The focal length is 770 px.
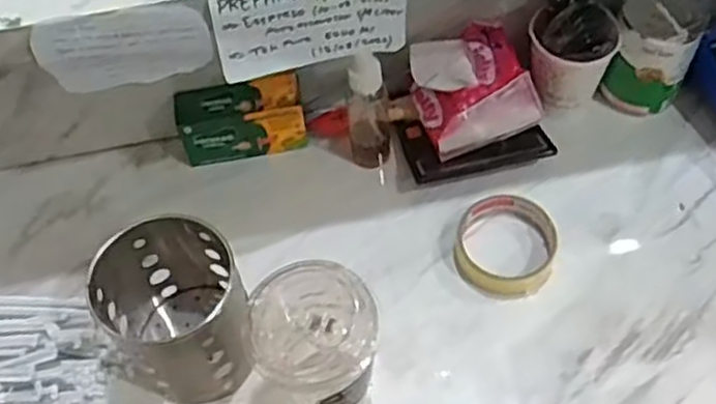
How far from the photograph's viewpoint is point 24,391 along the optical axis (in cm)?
57.9

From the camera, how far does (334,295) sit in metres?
0.499

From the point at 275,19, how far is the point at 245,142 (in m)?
0.217

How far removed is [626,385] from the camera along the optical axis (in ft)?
1.923

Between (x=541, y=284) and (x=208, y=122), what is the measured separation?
0.322 metres

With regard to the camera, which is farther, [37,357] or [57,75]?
[37,357]

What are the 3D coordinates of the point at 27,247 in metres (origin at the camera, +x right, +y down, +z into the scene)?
(-0.298, 0.041, 0.691)

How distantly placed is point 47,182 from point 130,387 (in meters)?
0.234

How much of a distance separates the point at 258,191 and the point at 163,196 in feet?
0.293

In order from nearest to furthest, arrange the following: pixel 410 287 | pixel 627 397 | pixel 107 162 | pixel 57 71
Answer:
pixel 57 71
pixel 627 397
pixel 410 287
pixel 107 162

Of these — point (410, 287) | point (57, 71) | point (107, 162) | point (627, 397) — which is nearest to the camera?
point (57, 71)

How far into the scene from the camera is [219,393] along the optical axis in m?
0.597

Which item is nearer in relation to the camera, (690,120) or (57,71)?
(57,71)

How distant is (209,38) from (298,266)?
0.163 meters

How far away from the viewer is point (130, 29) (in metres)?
0.493

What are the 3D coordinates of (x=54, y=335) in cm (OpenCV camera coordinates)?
(-23.6, 10.3, 59.5)

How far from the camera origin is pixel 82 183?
28.45 inches

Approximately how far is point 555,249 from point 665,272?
0.302ft

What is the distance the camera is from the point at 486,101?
659mm

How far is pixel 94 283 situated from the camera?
1.746 feet

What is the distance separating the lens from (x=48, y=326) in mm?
598

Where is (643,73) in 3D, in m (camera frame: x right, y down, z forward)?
(0.251, -0.113, 0.674)

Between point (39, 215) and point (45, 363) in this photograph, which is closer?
point (45, 363)
